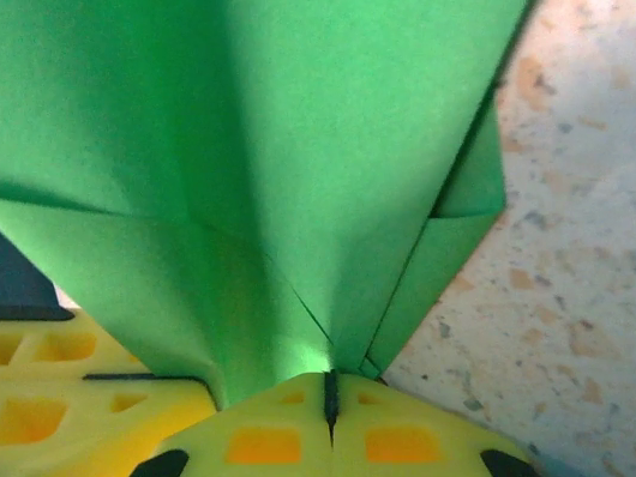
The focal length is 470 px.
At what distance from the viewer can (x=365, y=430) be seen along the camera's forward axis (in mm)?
70

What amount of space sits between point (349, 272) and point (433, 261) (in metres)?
0.014

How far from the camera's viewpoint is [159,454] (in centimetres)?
6.4

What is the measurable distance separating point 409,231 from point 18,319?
0.085 m

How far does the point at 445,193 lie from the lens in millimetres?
62

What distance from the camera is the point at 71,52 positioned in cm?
5.9

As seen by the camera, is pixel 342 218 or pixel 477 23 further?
pixel 342 218

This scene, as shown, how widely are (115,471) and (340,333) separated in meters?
0.042

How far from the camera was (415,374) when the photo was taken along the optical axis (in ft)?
0.259

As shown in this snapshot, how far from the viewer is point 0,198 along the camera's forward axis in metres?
0.062

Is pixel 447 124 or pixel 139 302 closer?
pixel 447 124

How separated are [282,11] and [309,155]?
20mm

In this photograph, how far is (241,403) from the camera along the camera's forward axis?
0.078 m

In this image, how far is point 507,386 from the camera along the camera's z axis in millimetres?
64

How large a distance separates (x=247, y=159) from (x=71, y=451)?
5.2cm

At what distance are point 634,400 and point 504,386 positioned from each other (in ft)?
0.055

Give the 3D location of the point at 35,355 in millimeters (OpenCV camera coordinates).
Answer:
(-54, 22, 91)

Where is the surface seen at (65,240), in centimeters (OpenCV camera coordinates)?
(-3.6, 0.0, 6.7)

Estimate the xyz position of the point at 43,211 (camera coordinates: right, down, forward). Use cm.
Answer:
(-3.7, -0.4, 6.4)

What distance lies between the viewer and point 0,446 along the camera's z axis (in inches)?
2.80
